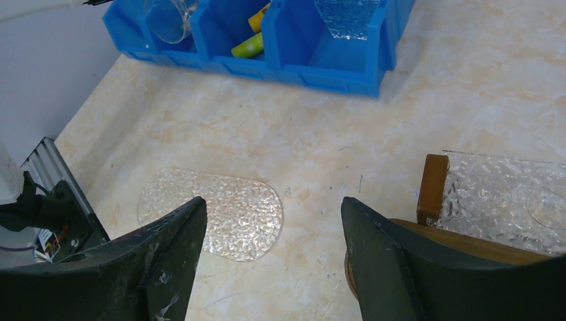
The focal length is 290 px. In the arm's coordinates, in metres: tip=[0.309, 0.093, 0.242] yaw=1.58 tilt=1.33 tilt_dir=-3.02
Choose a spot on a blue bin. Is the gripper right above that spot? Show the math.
Blue bin: pixel (309, 59)
Where the gripper would land: (355, 257)
Error right in the image ≈ -0.039 m
Error up in the image ≈ 0.303 m
Image right, in the arm's axes = (cos(yaw), sin(yaw)) = (cos(1.58), sin(1.58)) = (-0.009, 1.000)
Image up, in the arm's axes = (-sin(yaw), cos(yaw)) = (-1.000, -0.009)
Move = error right × image right + error up × image up = -0.039 × (-0.009, 1.000) + 0.303 × (-1.000, -0.009) = (-0.303, -0.042) m
New position = tip + move = (0.309, 0.093) + (-0.303, -0.042) = (0.006, 0.051) m
Distance to move = √((-0.303)² + (-0.042)²) = 0.306 m
Lined up (within 0.02 m)? 0.306 ≥ 0.02, so no
